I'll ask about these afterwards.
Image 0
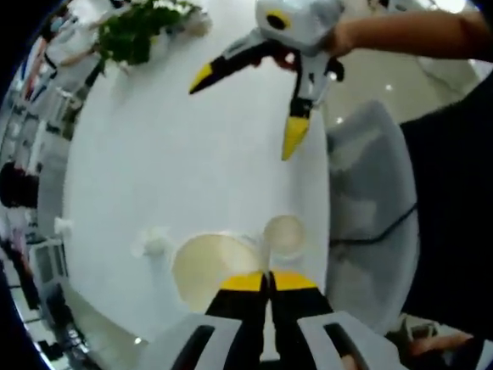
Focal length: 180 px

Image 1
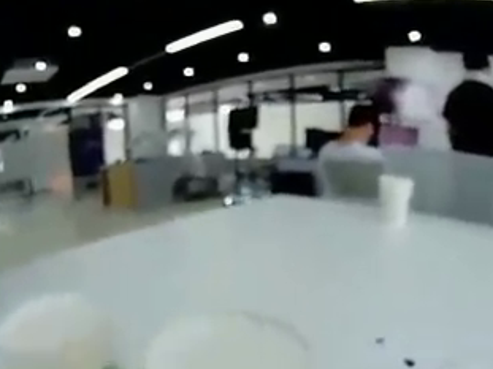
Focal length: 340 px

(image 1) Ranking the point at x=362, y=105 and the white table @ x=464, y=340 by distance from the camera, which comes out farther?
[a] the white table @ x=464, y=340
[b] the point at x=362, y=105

b

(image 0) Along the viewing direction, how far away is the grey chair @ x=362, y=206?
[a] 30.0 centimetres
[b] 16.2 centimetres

a

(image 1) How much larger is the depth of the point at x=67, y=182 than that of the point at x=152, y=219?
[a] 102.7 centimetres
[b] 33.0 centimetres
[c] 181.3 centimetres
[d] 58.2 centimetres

a

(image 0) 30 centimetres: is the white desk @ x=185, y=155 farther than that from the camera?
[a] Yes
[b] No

a

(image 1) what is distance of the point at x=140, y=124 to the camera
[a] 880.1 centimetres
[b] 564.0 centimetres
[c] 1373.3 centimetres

b

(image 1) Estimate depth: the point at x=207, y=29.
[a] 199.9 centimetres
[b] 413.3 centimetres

b

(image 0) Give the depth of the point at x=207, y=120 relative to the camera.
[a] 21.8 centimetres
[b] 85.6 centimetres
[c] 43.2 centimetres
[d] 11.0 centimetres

c

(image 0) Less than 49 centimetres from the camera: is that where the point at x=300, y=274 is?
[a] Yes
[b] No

a

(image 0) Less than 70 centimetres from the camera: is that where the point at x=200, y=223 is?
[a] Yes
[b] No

a

